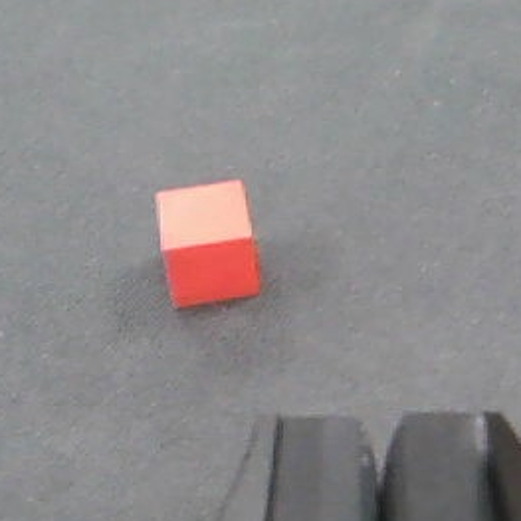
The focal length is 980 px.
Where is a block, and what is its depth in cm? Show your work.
Pixel: (208, 244)
Edges: (198, 184), (218, 301)
Size in pixels = sqrt((218 - 198)^2 + (301 - 184)^2) = 119 px
True size: about 4.9 cm
Depth = focal length * true size / size in pixels = 980 * 4.9 / 119 = 40.4 cm
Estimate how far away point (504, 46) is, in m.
0.54
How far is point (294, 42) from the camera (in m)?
0.54
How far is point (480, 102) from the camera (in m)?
0.50
